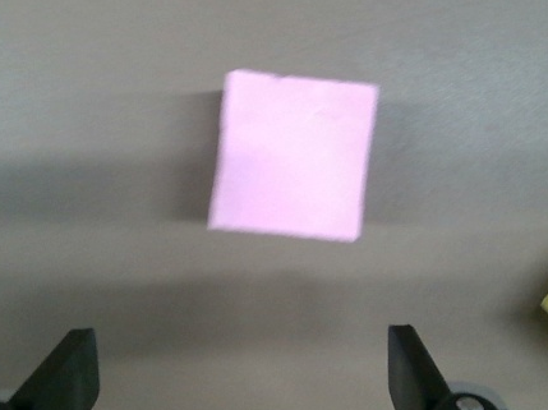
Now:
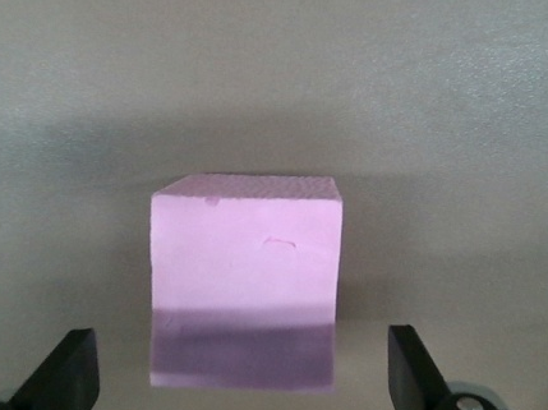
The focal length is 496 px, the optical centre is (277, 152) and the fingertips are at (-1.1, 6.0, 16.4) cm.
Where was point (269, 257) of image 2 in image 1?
[317, 126]
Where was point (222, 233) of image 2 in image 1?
[283, 104]
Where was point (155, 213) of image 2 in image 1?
[232, 84]
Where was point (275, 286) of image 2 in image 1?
[319, 148]
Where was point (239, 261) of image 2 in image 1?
[294, 126]
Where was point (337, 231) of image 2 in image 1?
[371, 109]
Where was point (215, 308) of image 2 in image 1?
[270, 162]
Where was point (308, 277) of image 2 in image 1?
[346, 142]
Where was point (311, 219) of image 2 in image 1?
[351, 99]
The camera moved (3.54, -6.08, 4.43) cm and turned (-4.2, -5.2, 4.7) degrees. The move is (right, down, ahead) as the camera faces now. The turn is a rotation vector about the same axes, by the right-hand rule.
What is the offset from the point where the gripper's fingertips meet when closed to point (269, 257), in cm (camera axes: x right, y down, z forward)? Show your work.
Match in image 1: (317, 126)
Lens distortion: small
With the camera's turn undone = (317, 126) rotated by (4.2, 5.2, -4.7) degrees = (359, 84)
Shift in y = 84 - 257 = -173 px
Pixels from centre = 84 - 152 = -68 px
Depth = (focal length * move down - pixels from centre * move ahead) / shift = (496 * (-6.08) - (-68) * 4.43) / (-173) = (-3015.68 - (-301.24)) / (-173) = -2714.44 / (-173) = 15.7 cm
Right of the camera = (x - centre x) * depth / focal length = (269 - 277) * 15.7 / 496 = -0.3 cm
Down from the camera = (y - centre y) * depth / focal length = (257 - 152) * 15.7 / 496 = 3.3 cm
Offset = (right, down, depth) - fingertips = (-0.3, 3.3, 15.7) - (-1.1, 6.0, 16.4) = (0.8, -2.7, -0.7) cm
Is that point where the fingertips would close? no
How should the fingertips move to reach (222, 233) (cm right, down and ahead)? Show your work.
Match in image 1: (283, 104)
Lens distortion: small
With the camera's turn undone = (283, 104) rotated by (4.2, 5.2, -4.7) degrees = (323, 64)
Shift in y = 64 - 233 = -169 px
Pixels from centre = 64 - 152 = -88 px
Depth = (focal length * move down - pixels from centre * move ahead) / shift = (496 * (-6.08) - (-88) * 4.43) / (-169) = (-3015.68 - (-389.84)) / (-169) = -2625.84 / (-169) = 15.5 cm
Right of the camera = (x - centre x) * depth / focal length = (222 - 277) * 15.5 / 496 = -1.7 cm
Down from the camera = (y - centre y) * depth / focal length = (233 - 152) * 15.5 / 496 = 2.5 cm
Offset = (right, down, depth) - fingertips = (-1.7, 2.5, 15.5) - (-1.1, 6.0, 16.4) = (-0.6, -3.5, -0.9) cm
Is that point where the fingertips would close? no
